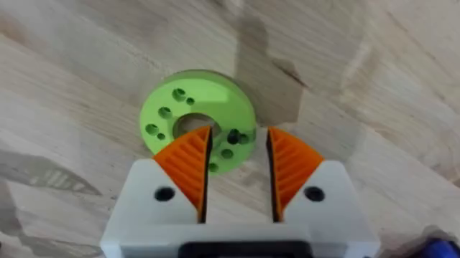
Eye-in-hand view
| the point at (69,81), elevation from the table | 0.0 cm |
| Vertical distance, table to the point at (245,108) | 1.7 cm |
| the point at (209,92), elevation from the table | 1.9 cm |
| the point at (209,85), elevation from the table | 1.8 cm |
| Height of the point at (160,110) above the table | 1.6 cm |
